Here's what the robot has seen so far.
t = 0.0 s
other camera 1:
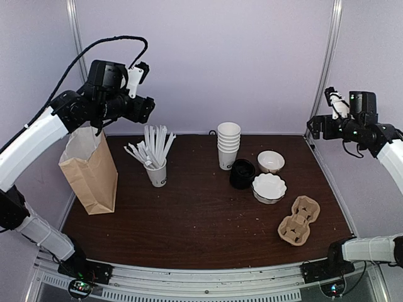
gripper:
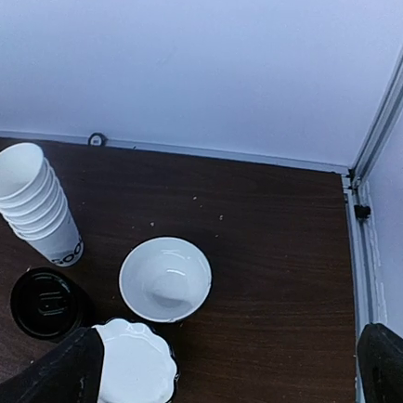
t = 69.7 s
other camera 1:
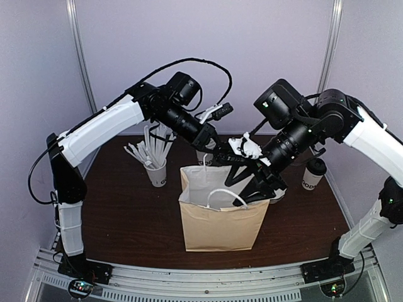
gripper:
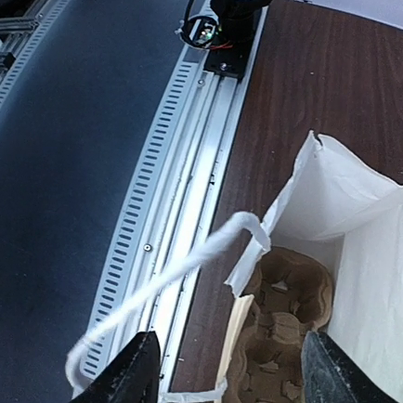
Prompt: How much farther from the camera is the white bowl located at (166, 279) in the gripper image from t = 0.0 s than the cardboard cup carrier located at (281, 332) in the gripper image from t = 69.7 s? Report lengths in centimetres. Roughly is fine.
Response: 14

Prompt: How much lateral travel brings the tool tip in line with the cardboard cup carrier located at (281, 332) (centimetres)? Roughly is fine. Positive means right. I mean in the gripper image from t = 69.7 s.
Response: 5

